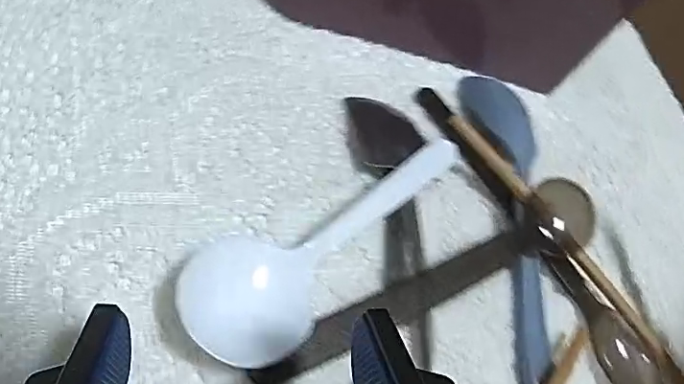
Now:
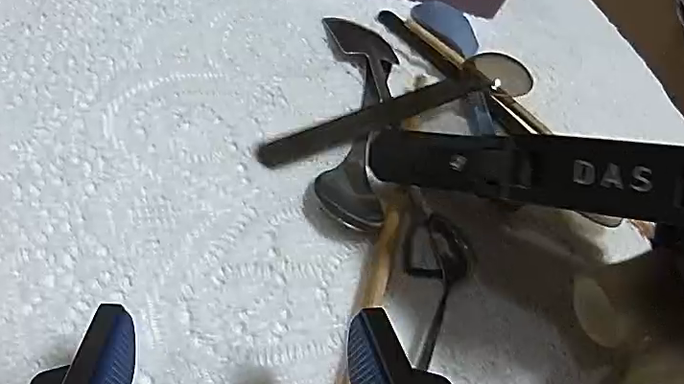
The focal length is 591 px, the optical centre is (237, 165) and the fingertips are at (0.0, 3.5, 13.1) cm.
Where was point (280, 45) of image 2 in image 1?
[281, 143]
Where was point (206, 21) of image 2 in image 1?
[183, 101]
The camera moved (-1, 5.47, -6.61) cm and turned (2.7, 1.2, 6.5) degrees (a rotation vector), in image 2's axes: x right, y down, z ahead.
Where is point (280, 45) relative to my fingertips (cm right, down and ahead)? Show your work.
In image 1: (281, 143)
Lens distortion: small
Without the rotation = (281, 143) rotated by (-2.7, -1.2, -6.5) degrees = (267, 167)
Shift in y = 167 - 45 = 122 px
Pixels from centre = 167 - 165 = 2 px
Depth = (focal length × move down - pixels from centre × move ahead) / shift = (591 × 5.47 - 2 × (-6.61)) / 122 = (3232.77 - (-13.22)) / 122 = 3245.99 / 122 = 26.6 cm
Right of the camera = (x - centre x) × depth / focal length = (280 - 237) × 26.6 / 591 = 1.9 cm
Down from the camera = (y - centre y) × depth / focal length = (45 - 165) × 26.6 / 591 = -5.4 cm
From the fingertips = (right, down, depth) - fingertips = (1.9, -5.4, 26.6) - (0.0, 3.5, 13.1) = (1.9, -8.9, 13.5) cm
Between the fingers? no
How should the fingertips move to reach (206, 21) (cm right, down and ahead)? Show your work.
In image 1: (183, 101)
Lens distortion: small
Without the rotation = (183, 101) rotated by (-2.7, -1.2, -6.5) degrees = (165, 136)
Shift in y = 136 - 21 = 115 px
Pixels from centre = 136 - 165 = -29 px
Depth = (focal length × move down - pixels from centre × move ahead) / shift = (591 × 5.47 - (-29) × (-6.61)) / 115 = (3232.77 - 191.69) / 115 = 3041.08 / 115 = 26.4 cm
Right of the camera ≈ -1.4 cm
Down from the camera ≈ -6.6 cm
From the fingertips = (right, down, depth) - fingertips = (-1.4, -6.6, 26.4) - (0.0, 3.5, 13.1) = (-1.4, -10.1, 13.3) cm
Between the fingers? no
